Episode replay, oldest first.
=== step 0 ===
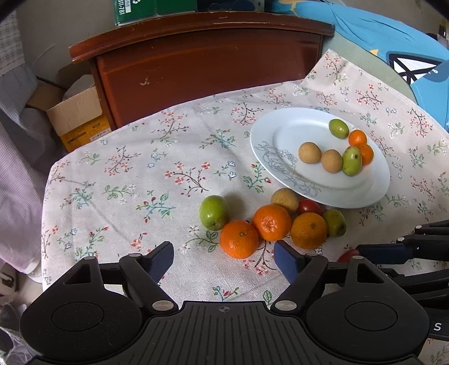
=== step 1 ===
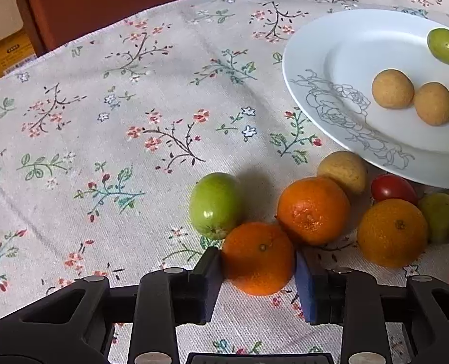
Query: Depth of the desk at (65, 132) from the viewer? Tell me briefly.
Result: 24 cm.
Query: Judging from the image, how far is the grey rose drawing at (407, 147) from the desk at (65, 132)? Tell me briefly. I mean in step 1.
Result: 23 cm
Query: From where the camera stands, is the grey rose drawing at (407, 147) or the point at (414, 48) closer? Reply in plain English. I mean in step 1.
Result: The grey rose drawing at (407, 147), by the look of it.
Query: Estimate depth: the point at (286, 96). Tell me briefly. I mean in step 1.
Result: About 25 cm.
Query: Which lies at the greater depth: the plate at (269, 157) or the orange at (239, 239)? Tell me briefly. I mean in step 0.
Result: The plate, by depth.
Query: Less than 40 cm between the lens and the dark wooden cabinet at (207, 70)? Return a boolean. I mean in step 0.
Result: True
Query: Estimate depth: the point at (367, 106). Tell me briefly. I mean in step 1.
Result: 23 cm, roughly.
